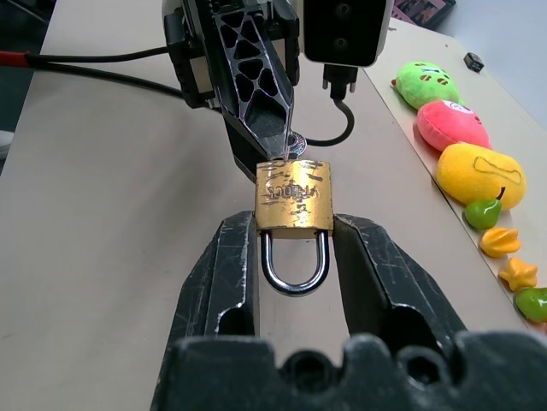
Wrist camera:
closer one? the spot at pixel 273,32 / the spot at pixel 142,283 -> Pretty sure it's the spot at pixel 273,32.
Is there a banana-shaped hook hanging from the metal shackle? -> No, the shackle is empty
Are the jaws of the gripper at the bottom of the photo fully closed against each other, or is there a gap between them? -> There is a gap between them
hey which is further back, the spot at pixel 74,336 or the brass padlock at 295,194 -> It would be the spot at pixel 74,336.
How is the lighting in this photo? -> The scene is evenly lit, bright enough to see the objects clearly.
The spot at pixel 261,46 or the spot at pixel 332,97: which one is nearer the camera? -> Should be the spot at pixel 261,46.
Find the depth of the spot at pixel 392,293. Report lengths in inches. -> 2.6 inches.
